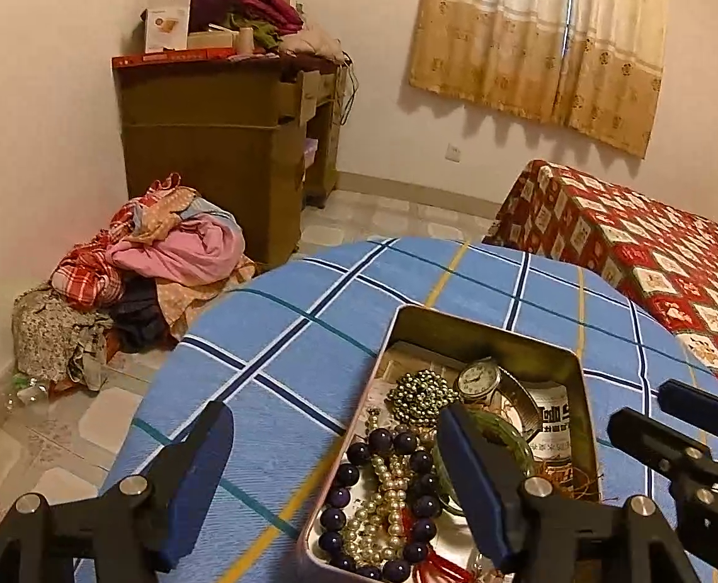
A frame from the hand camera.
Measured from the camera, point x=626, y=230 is 73.9 cm away.
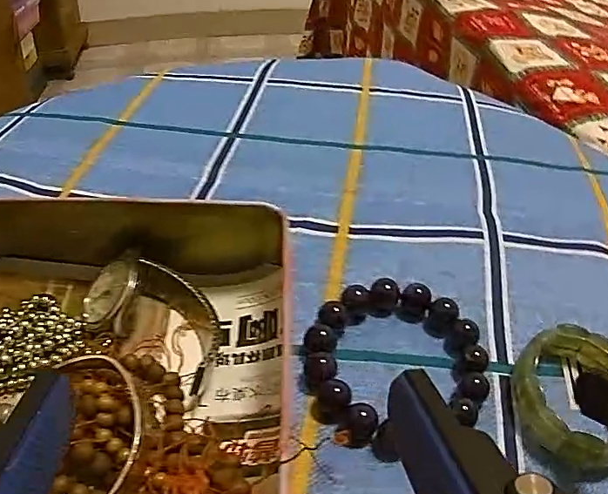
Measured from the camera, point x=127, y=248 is 23.1 cm away.
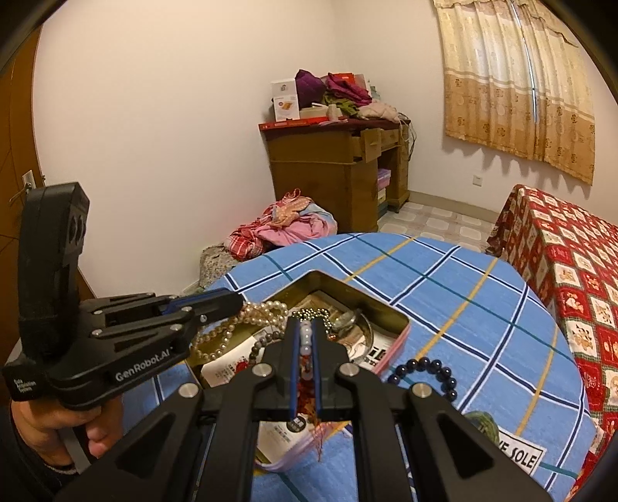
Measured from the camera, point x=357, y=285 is 33.6 cm away.
